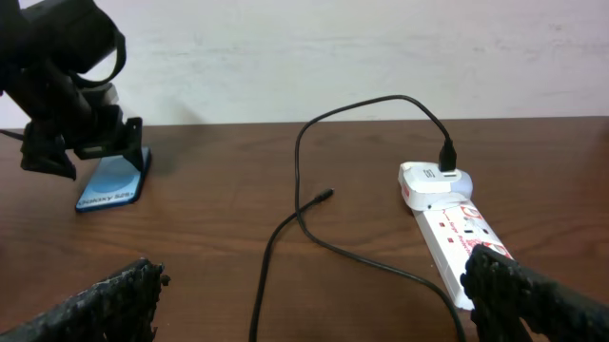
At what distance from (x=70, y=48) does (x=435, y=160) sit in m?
0.470

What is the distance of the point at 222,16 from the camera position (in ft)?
1.698

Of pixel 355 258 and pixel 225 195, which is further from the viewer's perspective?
pixel 225 195

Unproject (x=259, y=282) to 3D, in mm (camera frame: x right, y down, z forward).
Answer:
(-40, 108, 294)

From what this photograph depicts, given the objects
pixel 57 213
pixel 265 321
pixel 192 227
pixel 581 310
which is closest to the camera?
pixel 581 310

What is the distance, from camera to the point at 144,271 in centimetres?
8.7

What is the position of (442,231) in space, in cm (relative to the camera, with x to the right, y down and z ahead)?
(14.0, 6.2, 30.8)

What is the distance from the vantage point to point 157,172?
1.548 ft

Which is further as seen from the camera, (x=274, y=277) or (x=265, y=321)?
(x=274, y=277)

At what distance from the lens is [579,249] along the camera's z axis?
0.311m

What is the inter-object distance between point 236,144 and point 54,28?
0.292 meters

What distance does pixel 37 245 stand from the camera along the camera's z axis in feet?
1.144

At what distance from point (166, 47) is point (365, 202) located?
44.2 centimetres

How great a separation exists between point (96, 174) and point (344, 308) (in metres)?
0.401

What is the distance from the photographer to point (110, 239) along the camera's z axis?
0.351 meters

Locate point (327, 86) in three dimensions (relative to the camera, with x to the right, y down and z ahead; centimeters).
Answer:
(4.9, -15.4, 57.4)

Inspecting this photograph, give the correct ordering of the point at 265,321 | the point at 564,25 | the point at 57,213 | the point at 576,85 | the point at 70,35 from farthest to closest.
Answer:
the point at 576,85 > the point at 564,25 > the point at 57,213 > the point at 70,35 > the point at 265,321

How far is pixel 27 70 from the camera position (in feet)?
0.968

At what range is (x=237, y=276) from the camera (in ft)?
0.985

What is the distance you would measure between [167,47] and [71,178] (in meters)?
0.273

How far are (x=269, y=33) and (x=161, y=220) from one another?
0.354 meters

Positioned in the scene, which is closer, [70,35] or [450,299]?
[450,299]

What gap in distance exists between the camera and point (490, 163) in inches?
17.87
